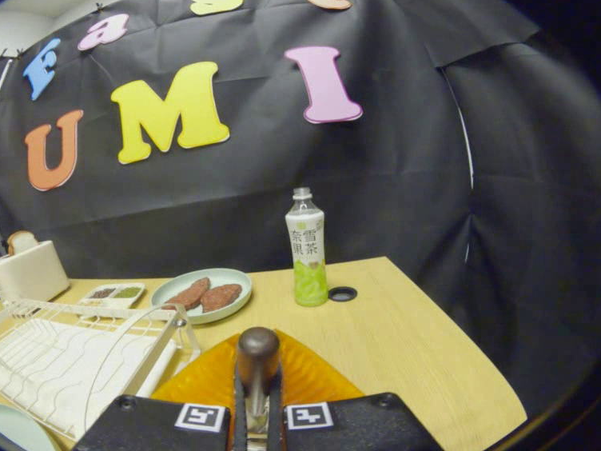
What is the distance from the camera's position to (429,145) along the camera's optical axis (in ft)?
2.124

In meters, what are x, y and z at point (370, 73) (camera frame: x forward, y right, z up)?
(0.603, 0.227, 0.505)

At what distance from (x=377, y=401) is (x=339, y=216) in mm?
643

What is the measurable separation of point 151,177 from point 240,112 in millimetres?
325

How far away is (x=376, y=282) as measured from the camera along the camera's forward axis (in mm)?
485

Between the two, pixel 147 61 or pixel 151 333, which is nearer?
pixel 151 333

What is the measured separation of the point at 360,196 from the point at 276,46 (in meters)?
0.566

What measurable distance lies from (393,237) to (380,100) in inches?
17.71

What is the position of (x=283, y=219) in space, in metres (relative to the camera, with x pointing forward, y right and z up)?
(0.687, -0.045, 0.018)

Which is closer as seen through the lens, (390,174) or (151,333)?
(151,333)

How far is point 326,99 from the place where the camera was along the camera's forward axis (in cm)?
62.0

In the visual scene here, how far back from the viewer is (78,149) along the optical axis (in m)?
0.561

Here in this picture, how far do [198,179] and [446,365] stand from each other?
700 mm

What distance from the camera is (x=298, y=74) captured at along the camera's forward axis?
603 millimetres

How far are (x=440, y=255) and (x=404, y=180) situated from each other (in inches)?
11.75

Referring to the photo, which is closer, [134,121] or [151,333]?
[151,333]

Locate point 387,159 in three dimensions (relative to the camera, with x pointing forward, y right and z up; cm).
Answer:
(66.8, 24.6, 20.8)

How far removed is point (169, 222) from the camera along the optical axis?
655mm

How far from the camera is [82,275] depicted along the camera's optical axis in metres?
0.645

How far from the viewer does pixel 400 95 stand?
0.619m

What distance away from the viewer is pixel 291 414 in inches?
2.38
